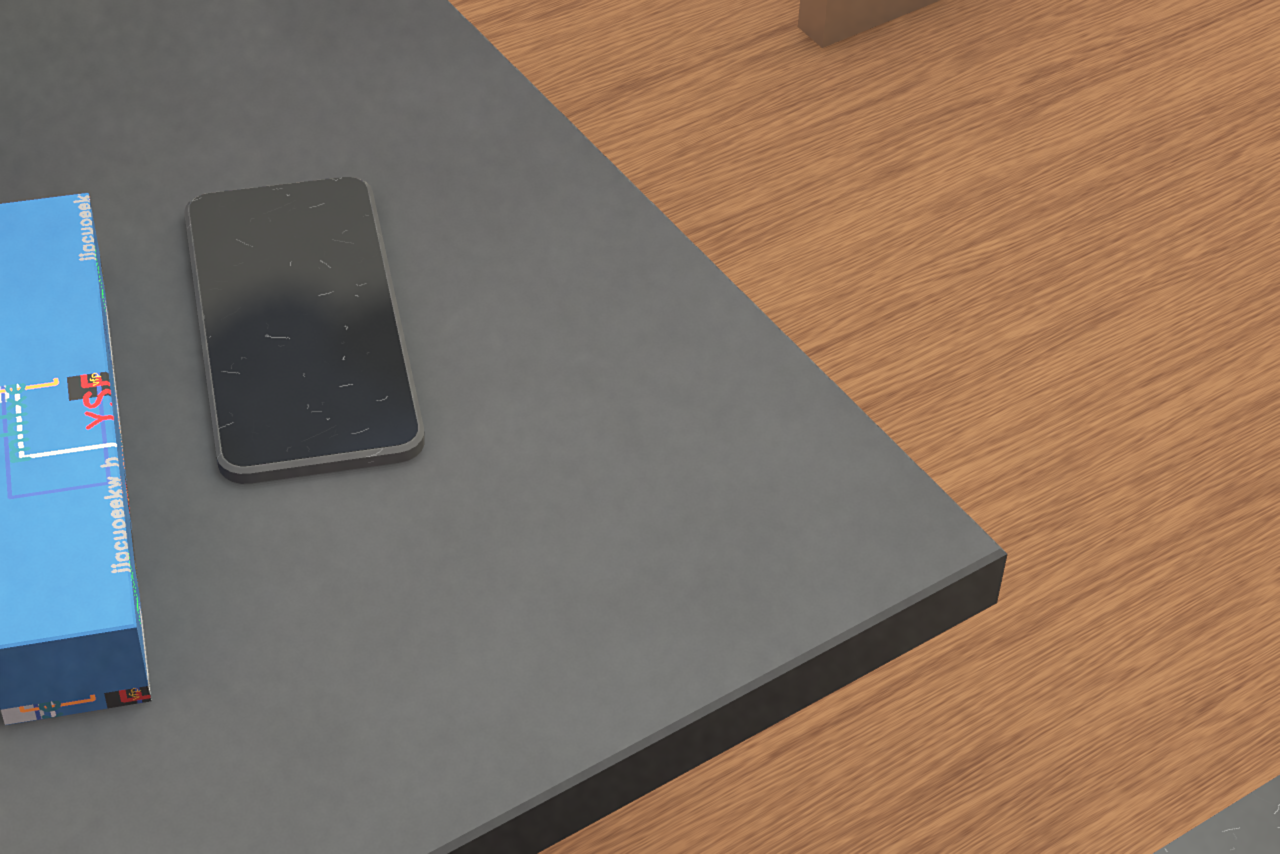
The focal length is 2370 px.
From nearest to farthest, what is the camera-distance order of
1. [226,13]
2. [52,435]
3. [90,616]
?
[90,616] → [52,435] → [226,13]

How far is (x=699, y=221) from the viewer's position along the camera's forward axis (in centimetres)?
206.2

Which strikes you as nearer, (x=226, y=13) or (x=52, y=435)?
(x=52, y=435)

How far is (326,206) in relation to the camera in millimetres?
888

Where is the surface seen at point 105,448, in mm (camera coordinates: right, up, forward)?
(-171, -7, 759)

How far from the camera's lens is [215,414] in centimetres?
81.2

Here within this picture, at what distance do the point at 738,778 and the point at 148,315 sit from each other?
884mm

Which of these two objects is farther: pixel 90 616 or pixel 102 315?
pixel 102 315

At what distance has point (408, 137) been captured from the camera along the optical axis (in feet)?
3.053

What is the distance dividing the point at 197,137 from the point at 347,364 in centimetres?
15.0

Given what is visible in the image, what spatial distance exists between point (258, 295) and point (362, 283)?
0.038m

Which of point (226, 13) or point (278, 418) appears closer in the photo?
point (278, 418)

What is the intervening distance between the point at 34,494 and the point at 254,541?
7.6cm

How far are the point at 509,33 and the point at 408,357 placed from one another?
57.00 inches

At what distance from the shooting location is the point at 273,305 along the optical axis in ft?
2.790

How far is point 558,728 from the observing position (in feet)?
2.410

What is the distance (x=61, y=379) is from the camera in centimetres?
78.0

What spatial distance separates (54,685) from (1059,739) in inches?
42.82

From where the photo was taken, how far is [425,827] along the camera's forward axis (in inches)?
27.87

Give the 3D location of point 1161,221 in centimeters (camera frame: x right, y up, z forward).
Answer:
(45.8, 18.1, 207.9)

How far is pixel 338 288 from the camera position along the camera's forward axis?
0.857 meters

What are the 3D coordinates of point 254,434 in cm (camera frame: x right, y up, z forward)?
(-13.1, -0.3, 80.6)

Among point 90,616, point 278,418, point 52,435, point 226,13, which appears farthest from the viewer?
point 226,13
